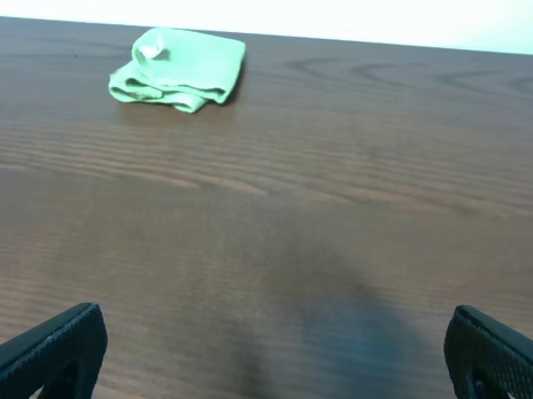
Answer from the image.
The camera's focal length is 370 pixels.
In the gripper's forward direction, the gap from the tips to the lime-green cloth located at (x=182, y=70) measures 37.3 cm.
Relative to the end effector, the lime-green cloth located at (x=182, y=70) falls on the left.
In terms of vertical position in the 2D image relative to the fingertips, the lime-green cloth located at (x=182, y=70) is further up.
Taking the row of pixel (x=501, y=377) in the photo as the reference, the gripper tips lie above it.
